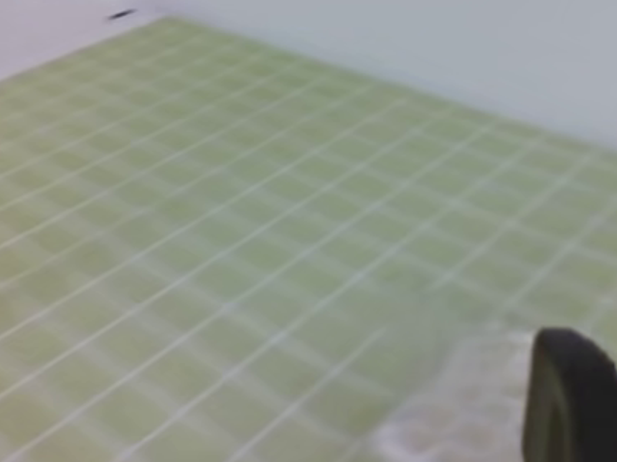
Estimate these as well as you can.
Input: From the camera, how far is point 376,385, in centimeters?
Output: Approximately 51.3cm.
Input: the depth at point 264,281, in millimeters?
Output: Approximately 601mm.
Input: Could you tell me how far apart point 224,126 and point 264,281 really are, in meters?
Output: Approximately 0.249m.
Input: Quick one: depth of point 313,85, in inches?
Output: Approximately 34.6in.
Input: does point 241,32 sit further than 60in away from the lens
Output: No.
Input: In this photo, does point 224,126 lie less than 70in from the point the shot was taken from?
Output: Yes.
